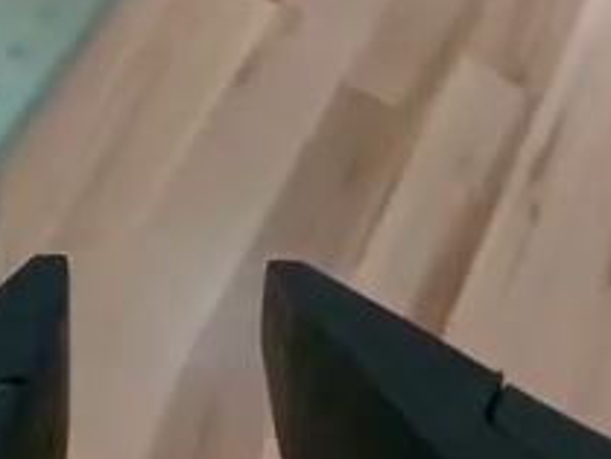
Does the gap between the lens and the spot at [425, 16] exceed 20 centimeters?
Yes.
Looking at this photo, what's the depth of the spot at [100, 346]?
Roughly 37.6 centimeters.
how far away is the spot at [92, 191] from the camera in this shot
Roughly 39.8 centimeters.
